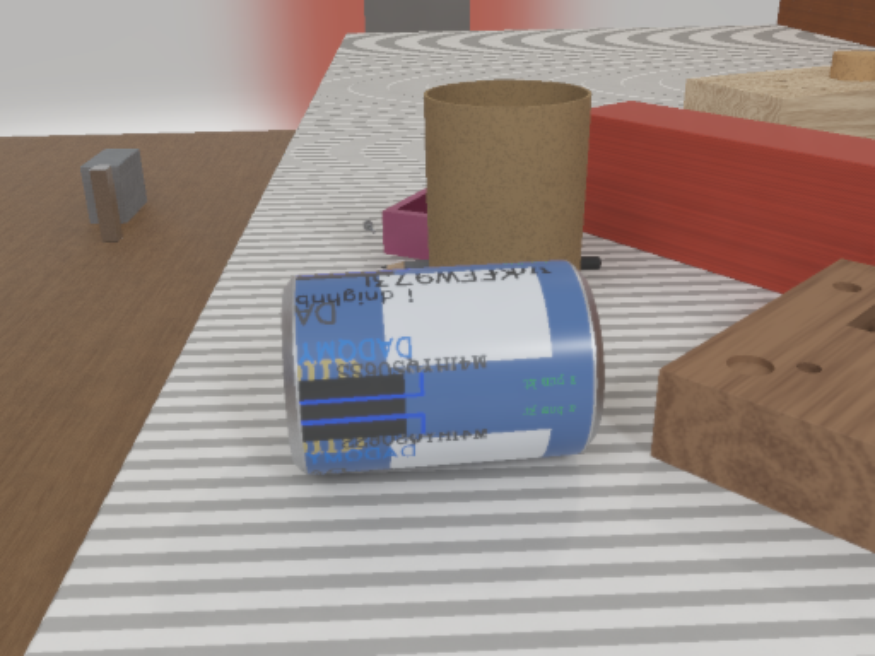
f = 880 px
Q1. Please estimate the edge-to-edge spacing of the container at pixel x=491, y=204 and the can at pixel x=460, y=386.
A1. 6.3cm.

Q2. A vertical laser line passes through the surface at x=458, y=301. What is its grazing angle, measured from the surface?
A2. 63 degrees.

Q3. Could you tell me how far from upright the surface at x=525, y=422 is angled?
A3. 10 degrees.

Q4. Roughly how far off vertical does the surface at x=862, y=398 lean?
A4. 90 degrees.

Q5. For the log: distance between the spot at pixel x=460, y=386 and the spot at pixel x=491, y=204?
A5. 14.4cm.

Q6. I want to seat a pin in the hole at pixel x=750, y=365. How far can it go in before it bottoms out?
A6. 0.3cm.

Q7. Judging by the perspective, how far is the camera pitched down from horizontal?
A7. 24 degrees.

